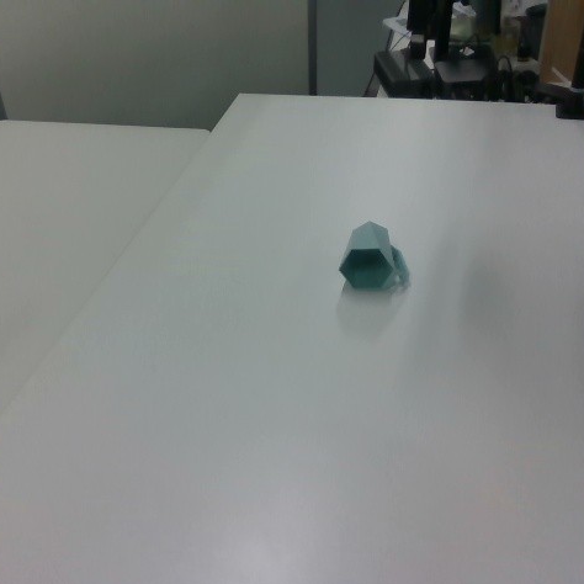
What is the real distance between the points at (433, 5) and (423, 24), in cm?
4.0
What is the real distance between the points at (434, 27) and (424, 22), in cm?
12.4
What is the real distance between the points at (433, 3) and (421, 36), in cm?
4.5
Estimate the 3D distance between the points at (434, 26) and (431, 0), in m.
0.09
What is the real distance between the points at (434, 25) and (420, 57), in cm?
9.5
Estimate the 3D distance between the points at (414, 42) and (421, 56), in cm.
2.4
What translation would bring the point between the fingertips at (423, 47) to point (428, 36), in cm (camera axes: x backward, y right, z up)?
-3.0, 1.6, 2.6
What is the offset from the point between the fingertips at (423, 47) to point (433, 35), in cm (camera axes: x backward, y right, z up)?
-2.6, 2.2, 2.7
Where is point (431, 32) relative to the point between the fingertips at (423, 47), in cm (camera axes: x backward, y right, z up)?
-2.5, 2.0, 3.0
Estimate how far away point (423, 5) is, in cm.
99.4
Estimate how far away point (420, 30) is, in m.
1.01
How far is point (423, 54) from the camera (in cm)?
104.9
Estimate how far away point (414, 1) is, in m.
1.00
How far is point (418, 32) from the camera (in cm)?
102.7
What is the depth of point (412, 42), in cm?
104.0
